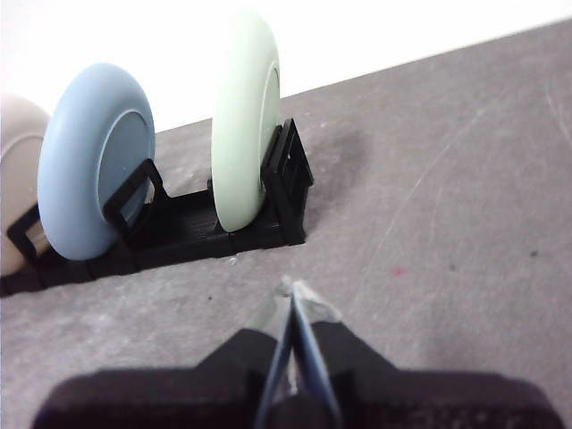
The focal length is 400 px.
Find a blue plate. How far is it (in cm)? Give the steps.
Location: (94, 160)
Endpoints: (54, 249), (128, 73)
Apparent span = √((128 - 54)² + (249 - 73)²) = 191 px
Physical span ≈ 18.1 cm
Depth = focal length · physical span / apparent span = 400 · 18.1 / 191 = 37.9 cm
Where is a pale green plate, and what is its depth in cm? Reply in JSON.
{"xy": [244, 126], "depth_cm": 29.1}
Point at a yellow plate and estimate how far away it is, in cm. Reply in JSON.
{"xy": [16, 179], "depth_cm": 42.1}
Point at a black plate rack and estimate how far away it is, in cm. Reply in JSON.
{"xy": [192, 222], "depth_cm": 46.0}
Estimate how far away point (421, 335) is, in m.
0.253
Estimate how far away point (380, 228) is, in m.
0.352
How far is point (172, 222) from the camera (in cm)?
47.5
